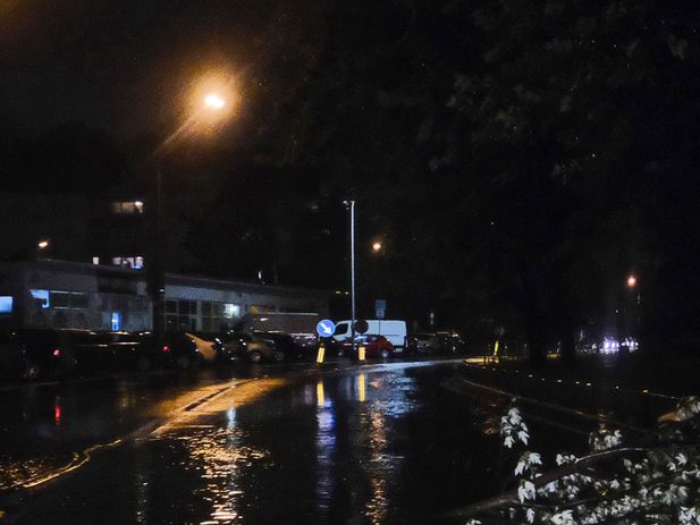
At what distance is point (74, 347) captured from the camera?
48768 mm

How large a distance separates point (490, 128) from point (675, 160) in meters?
2.67

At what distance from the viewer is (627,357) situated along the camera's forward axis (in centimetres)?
5552

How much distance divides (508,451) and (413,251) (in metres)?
21.7

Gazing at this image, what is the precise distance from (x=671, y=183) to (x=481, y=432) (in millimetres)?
5161

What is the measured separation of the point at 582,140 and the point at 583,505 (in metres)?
6.96

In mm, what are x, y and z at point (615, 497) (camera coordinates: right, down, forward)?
(2254, 1998, 13199)

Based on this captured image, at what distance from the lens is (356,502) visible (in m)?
14.7

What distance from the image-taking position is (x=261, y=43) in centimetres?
2503

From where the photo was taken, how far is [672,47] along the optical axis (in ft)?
51.6

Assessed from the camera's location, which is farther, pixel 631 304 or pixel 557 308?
pixel 631 304

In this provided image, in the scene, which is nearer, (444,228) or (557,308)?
(444,228)

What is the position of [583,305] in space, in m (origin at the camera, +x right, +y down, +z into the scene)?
(6.84, 1.26, 45.57)

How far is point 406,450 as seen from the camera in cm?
2060

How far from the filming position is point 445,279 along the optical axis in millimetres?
45516

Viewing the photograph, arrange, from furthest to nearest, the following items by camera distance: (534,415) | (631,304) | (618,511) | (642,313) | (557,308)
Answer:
(631,304)
(642,313)
(557,308)
(534,415)
(618,511)

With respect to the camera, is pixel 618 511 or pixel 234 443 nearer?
pixel 618 511

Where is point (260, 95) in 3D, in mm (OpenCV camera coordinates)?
(-1472, -2756, 26102)

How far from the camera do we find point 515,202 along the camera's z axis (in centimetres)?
3215

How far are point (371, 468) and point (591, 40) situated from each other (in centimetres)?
548

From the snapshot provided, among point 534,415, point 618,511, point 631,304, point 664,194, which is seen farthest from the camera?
point 631,304

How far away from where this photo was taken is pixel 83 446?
21276mm

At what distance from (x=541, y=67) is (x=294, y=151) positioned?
8991 mm
